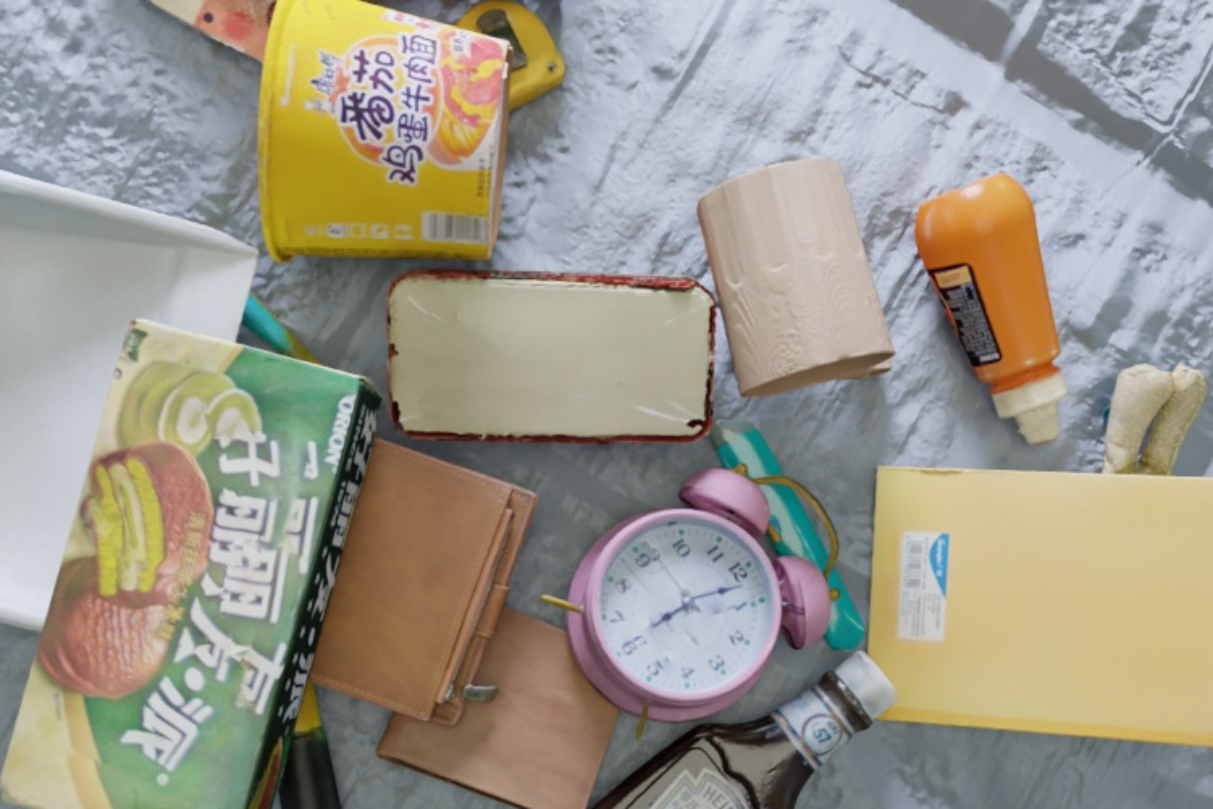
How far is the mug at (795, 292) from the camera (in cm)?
78.8
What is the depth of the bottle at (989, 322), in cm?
82.4
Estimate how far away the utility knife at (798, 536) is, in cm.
83.2
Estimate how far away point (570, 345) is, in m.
0.73
